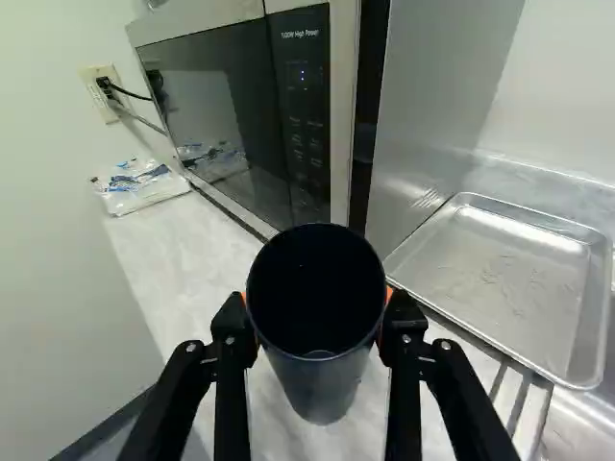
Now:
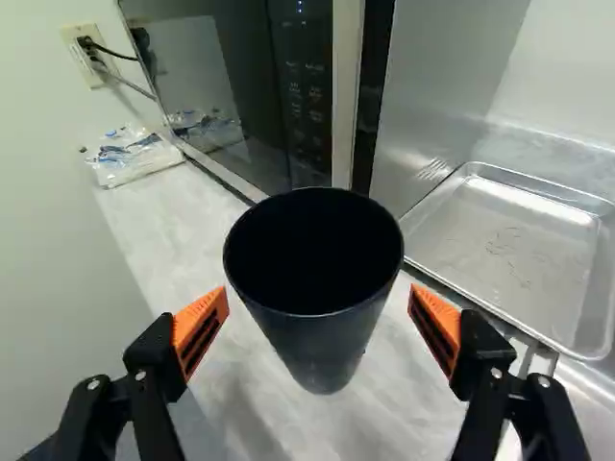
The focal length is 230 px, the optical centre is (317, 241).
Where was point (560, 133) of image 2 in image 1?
[545, 165]
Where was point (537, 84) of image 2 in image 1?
[521, 122]
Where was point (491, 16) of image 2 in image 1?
[472, 70]
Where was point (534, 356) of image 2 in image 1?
[530, 386]
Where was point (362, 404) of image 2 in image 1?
[362, 438]
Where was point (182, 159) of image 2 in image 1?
[189, 189]
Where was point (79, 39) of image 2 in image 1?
[97, 80]
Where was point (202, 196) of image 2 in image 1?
[207, 224]
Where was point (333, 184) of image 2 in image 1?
[332, 219]
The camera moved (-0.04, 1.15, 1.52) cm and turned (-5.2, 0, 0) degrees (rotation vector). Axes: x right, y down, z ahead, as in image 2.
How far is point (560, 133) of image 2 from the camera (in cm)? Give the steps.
Match in image 1: (545, 165)
Lens distortion: too large to triangulate
Depth ~ 37.2 cm
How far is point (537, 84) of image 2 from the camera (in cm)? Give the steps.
Match in image 1: (521, 122)
Lens distortion: too large to triangulate
Depth ~ 37.0 cm
